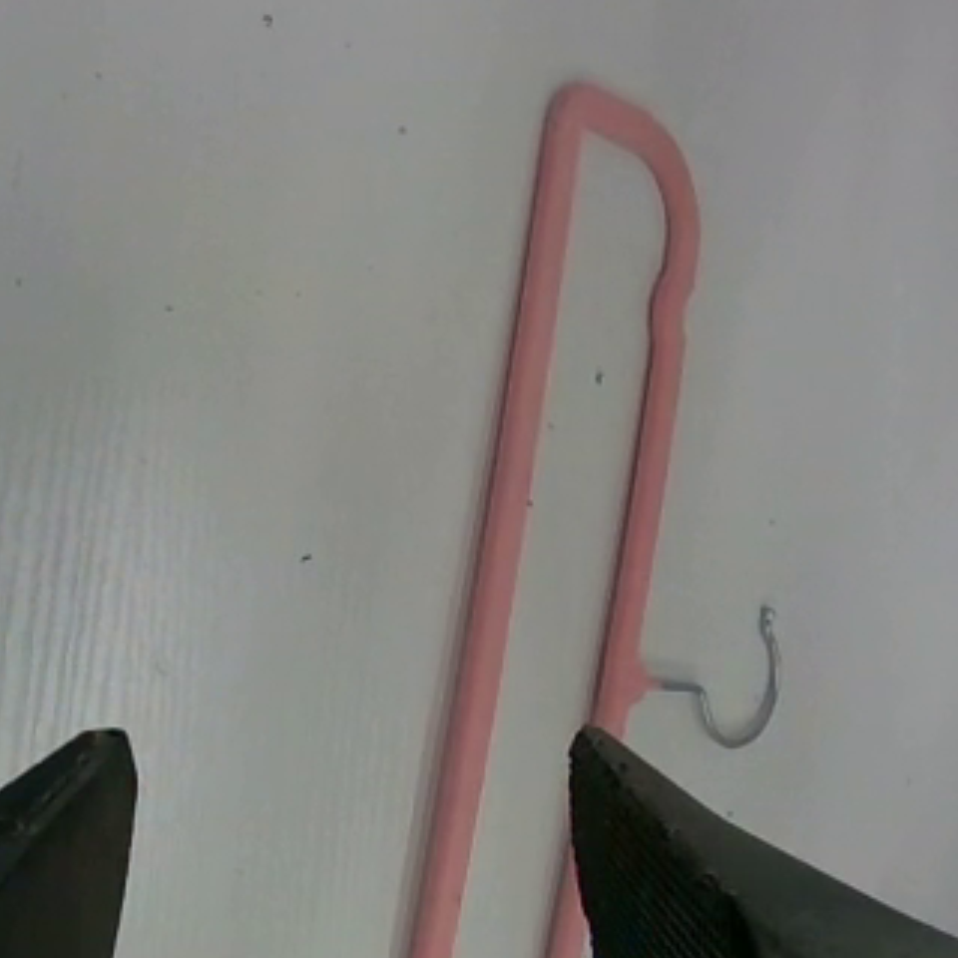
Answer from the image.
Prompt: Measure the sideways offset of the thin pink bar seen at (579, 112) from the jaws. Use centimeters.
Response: Right 6.8 cm

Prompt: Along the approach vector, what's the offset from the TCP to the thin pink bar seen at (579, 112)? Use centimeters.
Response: Roughly 24.6 cm

